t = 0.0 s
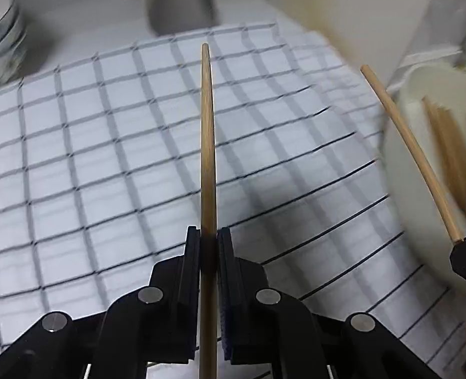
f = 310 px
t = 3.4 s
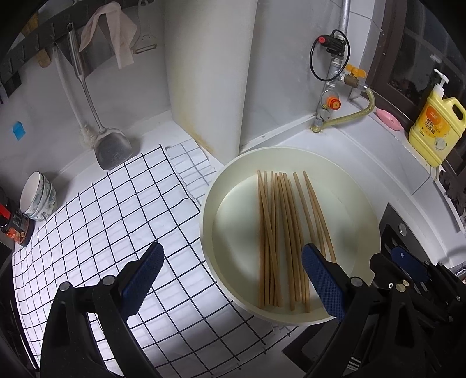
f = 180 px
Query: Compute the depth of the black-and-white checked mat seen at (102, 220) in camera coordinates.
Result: Approx. 298 millimetres
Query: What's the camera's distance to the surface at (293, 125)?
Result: Approx. 431 millimetres
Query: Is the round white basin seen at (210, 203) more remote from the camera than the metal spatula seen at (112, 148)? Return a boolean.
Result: False
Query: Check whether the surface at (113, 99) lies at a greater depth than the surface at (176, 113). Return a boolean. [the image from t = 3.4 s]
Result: False
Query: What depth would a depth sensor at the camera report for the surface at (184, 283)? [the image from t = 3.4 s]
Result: Approx. 249 millimetres
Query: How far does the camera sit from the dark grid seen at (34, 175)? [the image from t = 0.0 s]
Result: Approx. 241 millimetres
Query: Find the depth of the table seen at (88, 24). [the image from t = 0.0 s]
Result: Approx. 364 millimetres
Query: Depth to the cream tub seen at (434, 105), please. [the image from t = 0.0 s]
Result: Approx. 343 millimetres
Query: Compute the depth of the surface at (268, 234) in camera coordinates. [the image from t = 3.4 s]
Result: Approx. 271 millimetres
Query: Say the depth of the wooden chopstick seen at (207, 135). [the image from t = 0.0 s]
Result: Approx. 156 millimetres
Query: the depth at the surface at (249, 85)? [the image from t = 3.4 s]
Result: Approx. 253 millimetres
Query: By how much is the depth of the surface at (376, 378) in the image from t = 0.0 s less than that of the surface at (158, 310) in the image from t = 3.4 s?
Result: 169 millimetres
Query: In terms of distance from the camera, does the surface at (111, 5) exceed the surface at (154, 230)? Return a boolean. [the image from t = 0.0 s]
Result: True
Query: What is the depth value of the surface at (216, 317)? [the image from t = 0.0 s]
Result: Approx. 119 millimetres
